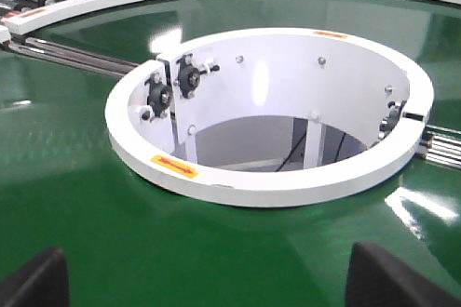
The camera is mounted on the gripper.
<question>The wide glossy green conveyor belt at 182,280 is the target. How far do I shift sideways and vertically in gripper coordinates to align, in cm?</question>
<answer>Move the gripper 2.7 centimeters to the left and 26.5 centimeters down.</answer>
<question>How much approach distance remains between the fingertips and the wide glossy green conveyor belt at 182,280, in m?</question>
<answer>Close to 0.358 meters.</answer>
